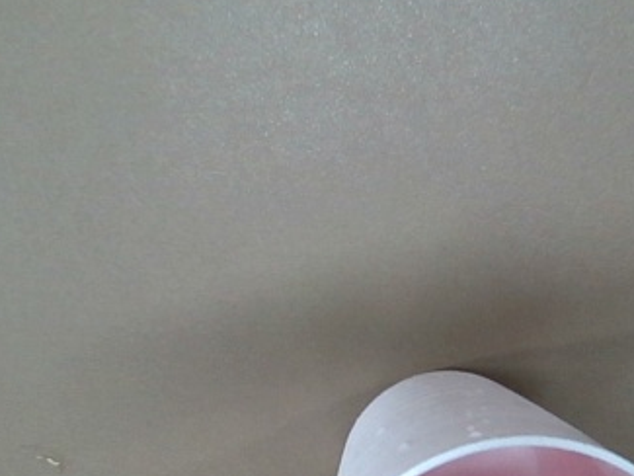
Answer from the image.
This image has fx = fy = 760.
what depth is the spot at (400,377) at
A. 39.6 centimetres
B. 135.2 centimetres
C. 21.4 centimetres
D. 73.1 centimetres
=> C
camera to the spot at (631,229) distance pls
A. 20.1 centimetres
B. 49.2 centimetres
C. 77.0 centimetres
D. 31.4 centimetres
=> A
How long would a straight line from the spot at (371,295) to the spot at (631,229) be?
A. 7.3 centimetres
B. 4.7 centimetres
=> A
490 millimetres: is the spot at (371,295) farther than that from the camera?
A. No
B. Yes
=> A
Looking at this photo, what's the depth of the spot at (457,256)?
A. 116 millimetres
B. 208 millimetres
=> B
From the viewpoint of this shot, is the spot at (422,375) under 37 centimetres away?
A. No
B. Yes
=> B
